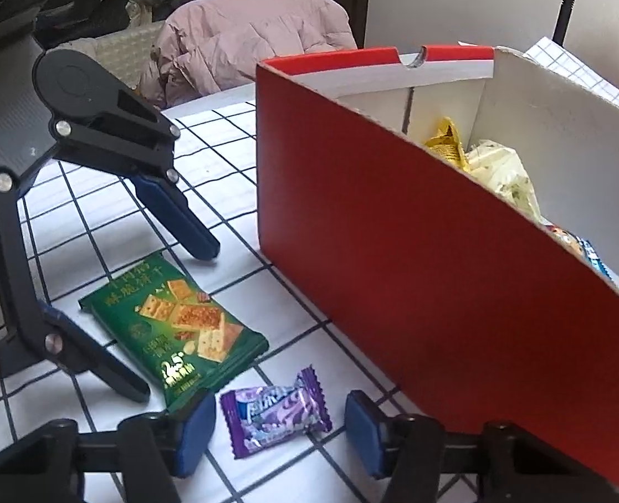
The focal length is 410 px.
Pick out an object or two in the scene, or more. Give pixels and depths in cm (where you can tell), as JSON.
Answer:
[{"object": "purple candy", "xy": [275, 412], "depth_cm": 15.0}, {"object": "pink jacket", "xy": [247, 37], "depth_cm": 90.4}, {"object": "red box", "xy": [430, 280], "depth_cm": 12.5}, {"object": "yellow wrapper", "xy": [447, 147]}]

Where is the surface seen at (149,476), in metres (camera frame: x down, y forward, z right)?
(0.040, 0.063, -0.029)

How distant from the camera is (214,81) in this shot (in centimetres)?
90.3

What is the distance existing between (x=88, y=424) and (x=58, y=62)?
16.4 cm

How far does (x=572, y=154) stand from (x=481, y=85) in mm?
83

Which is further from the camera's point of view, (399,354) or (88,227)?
(88,227)

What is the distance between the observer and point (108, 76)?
0.575 ft

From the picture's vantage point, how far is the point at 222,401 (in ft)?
0.520

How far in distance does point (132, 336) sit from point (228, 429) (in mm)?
60

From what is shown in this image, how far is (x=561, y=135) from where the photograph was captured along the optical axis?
0.248m

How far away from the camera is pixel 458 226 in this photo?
106 mm

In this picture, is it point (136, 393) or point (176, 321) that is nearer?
point (136, 393)

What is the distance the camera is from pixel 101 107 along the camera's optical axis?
0.167m

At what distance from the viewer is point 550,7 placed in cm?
76.3

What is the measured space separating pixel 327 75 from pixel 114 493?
201 millimetres

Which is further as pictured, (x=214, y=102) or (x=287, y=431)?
(x=214, y=102)

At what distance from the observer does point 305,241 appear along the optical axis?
18.5cm

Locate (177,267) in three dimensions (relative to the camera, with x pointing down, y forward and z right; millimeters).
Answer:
(8, 218, -72)
